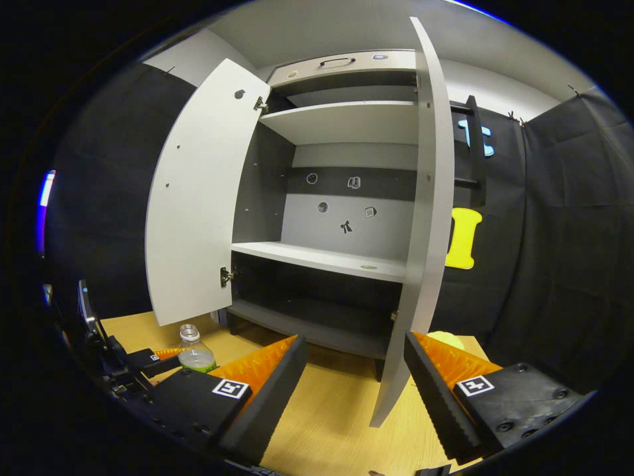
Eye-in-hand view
From the camera, how far is point (514, 165)? No need to be exact. Spell it out.

Seven hundred two millimetres

How far does point (207, 217) lie from the point of view of this shot? No need to be exact. Spell it out.

Four hundred eighty millimetres

i need the depth for point (458, 118)
No need to be exact. Spell it out.

Eight hundred two millimetres

In the actual world, point (514, 165) is how far from point (259, 186)? No need to be exact. Spell it out.

One thousand two hundred sixty-three millimetres

Depth of point (259, 186) from the viewer? No need to be exact. Spell it out.

Six hundred forty-one millimetres

Could you work out the distance between point (458, 118) and point (490, 307)? No need to be exact. Spell it out.

One thousand two hundred thirteen millimetres

